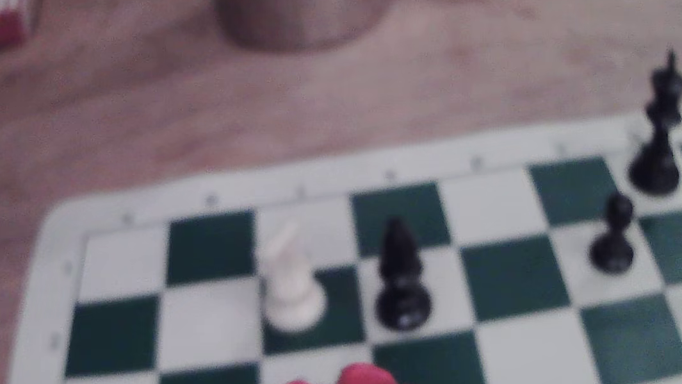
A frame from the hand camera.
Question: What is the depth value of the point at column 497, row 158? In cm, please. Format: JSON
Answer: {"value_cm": 31.8}

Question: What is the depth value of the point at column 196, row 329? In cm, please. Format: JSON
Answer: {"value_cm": 27.5}

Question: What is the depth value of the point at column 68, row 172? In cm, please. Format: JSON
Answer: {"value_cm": 34.6}

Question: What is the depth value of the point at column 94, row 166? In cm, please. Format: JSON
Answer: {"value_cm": 34.7}

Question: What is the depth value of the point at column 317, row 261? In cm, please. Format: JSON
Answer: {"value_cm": 29.1}

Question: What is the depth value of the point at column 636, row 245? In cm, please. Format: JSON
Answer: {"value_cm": 27.7}

